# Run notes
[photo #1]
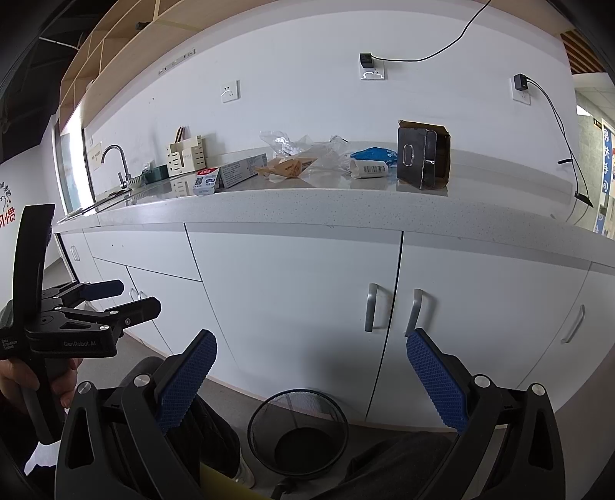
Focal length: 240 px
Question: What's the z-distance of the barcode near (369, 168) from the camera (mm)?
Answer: 330 millimeters

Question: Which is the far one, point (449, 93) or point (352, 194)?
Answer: point (449, 93)

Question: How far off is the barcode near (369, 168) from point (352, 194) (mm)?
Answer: 85 millimeters

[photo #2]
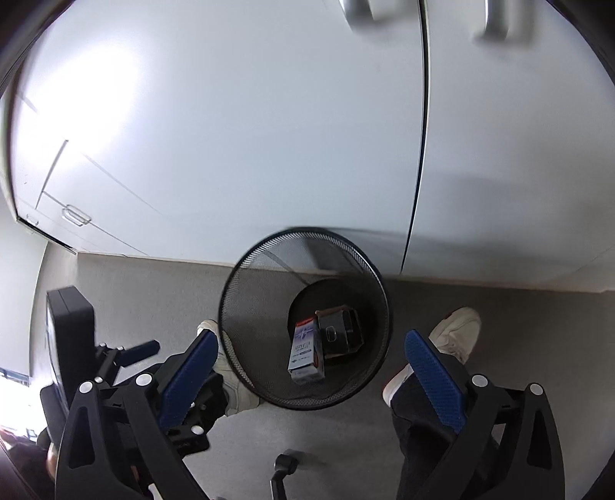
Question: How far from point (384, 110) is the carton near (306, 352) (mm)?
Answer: 372 millimeters

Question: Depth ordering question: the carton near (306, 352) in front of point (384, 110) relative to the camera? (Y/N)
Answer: N

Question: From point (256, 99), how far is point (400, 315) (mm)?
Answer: 511 millimeters

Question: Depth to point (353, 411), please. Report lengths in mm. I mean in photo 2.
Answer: 480 millimeters

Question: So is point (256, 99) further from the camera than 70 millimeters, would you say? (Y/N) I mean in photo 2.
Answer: Y

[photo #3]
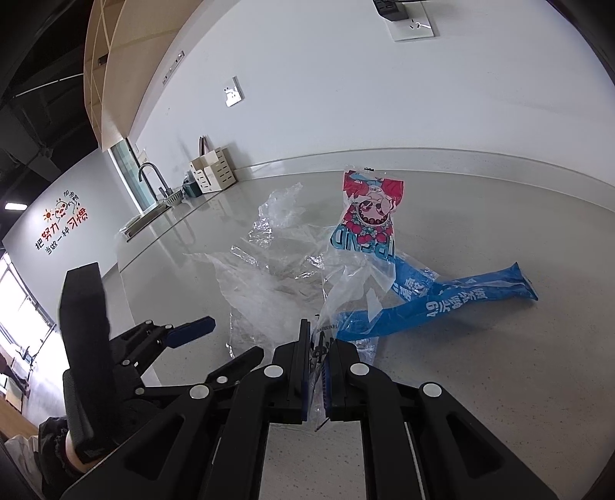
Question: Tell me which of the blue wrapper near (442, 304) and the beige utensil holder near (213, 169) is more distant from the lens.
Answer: the beige utensil holder

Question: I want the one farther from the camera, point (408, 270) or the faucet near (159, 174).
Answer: the faucet near (159, 174)

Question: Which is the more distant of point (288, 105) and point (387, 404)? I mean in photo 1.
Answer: point (288, 105)

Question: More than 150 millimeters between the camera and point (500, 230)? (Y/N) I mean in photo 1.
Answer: Y

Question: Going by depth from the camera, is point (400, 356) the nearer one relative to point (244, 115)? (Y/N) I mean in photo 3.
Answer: Y

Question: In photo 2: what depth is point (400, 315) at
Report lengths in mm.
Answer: 519 millimeters

